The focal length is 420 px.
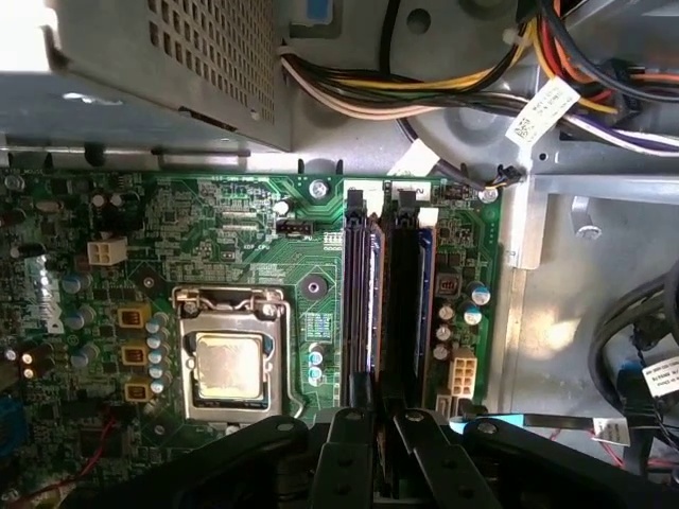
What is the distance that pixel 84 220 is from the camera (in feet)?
0.604

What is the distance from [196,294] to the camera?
187mm

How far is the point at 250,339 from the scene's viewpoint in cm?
18.9

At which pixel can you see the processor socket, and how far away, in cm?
(229, 365), 19.1 cm

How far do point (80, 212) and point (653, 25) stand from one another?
22.3 cm

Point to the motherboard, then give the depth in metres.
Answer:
[223,233], 0.184 metres

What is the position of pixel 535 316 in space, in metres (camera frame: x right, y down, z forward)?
(0.096, 0.028, 0.206)

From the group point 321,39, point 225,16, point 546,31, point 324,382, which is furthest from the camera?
point 324,382

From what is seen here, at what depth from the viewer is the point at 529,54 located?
167 mm

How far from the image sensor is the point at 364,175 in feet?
0.599

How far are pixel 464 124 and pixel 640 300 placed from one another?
11.8cm

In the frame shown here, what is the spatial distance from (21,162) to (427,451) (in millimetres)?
202

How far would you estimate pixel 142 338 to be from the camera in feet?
0.629

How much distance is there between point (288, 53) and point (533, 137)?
9.6 cm

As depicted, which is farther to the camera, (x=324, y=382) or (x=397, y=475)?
(x=324, y=382)

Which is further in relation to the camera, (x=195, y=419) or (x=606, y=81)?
(x=195, y=419)

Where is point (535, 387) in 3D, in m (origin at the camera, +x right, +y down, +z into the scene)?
(0.100, 0.066, 0.214)

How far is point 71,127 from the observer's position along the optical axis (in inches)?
3.79

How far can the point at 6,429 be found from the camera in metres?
0.197
